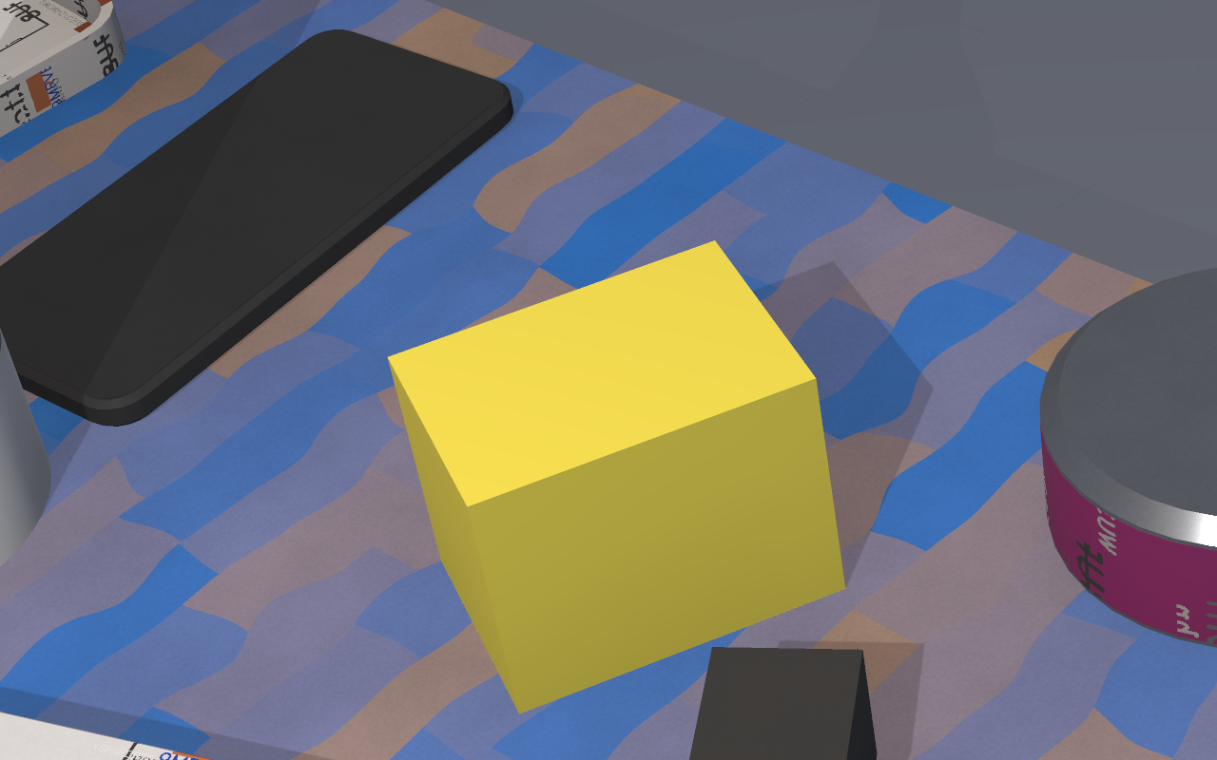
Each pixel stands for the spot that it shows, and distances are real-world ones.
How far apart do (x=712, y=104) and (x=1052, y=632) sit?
5.420 feet

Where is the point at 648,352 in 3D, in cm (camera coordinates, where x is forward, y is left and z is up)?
(56.0, -0.8, 0.5)

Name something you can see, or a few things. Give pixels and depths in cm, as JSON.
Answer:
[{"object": "phone", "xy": [235, 220], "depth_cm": 70.3}]

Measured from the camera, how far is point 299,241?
0.692m

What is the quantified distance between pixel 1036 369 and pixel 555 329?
119mm

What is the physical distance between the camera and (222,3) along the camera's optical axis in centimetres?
80.1

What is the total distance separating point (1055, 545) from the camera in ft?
1.887

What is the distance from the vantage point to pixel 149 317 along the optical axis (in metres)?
0.677

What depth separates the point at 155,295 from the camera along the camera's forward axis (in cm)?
68.4

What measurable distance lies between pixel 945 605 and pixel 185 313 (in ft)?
0.678

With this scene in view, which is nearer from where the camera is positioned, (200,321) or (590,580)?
(590,580)

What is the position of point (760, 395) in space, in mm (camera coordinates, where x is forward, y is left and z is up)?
(545, -29, -3)

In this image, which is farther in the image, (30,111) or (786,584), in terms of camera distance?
(30,111)

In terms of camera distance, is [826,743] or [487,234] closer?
[826,743]

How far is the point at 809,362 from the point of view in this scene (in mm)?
640

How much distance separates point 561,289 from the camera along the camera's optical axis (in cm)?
67.5

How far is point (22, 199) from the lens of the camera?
740 millimetres

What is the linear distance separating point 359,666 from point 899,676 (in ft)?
0.367
